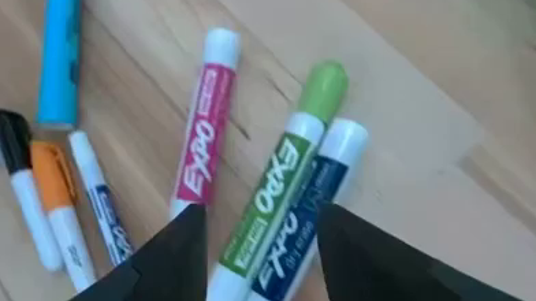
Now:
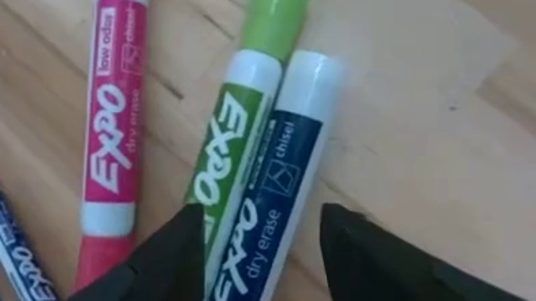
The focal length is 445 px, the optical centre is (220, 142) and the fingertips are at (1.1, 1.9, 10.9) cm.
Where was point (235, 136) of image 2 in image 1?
[289, 168]
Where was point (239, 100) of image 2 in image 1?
[294, 144]
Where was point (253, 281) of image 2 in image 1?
[288, 269]
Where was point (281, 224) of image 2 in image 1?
[312, 232]
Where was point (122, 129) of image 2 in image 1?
[209, 153]
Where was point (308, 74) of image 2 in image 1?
[342, 134]
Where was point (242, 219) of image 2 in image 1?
[286, 226]
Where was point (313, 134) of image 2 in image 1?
[341, 174]
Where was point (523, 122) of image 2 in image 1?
[488, 189]
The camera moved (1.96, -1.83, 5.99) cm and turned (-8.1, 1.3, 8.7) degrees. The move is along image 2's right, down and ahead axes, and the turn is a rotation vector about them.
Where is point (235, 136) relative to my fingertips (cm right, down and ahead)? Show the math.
Match in image 1: (289, 168)
Lens distortion: small
With the camera's turn undone = (289, 168) rotated by (8.1, -1.3, -8.7) degrees = (277, 95)
Parallax in x = 277 − 235 = 42 px
Pixels from centre = 277 − 220 = 57 px
Depth = (focal length × move right − pixels from centre × move ahead) / parallax = (445 × 1.96 − 57 × 5.99) / 42 = (872.2 − 341.43) / 42 = 530.77 / 42 = 12.6 cm
Right of the camera = (x − centre x) × depth / focal length = (235 − 220) × 12.6 / 445 = 0.4 cm
Down from the camera = (y − centre y) × depth / focal length = (136 − 142) × 12.6 / 445 = -0.2 cm
Offset = (right, down, depth) − fingertips = (0.4, -0.2, 12.6) − (1.1, 1.9, 10.9) = (-0.7, -2.1, 1.7) cm
Between the fingers? no
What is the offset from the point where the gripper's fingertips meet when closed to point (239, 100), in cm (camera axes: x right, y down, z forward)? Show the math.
Match in image 1: (294, 144)
Lens distortion: small
With the camera's turn undone = (294, 144) rotated by (8.1, -1.3, -8.7) degrees = (279, 70)
Parallax in x = 279 − 239 = 40 px
Pixels from centre = 279 − 220 = 59 px
Depth = (focal length × move right − pixels from centre × move ahead) / parallax = (445 × 1.96 − 59 × 5.99) / 40 = (872.2 − 353.41) / 40 = 518.79 / 40 = 13.0 cm
Right of the camera = (x − centre x) × depth / focal length = (239 − 220) × 13.0 / 445 = 0.6 cm
Down from the camera = (y − centre y) × depth / focal length = (100 − 142) × 13.0 / 445 = -1.2 cm
Offset = (right, down, depth) − fingertips = (0.6, -1.2, 13.0) − (1.1, 1.9, 10.9) = (-0.5, -3.1, 2.1) cm
Between the fingers? no
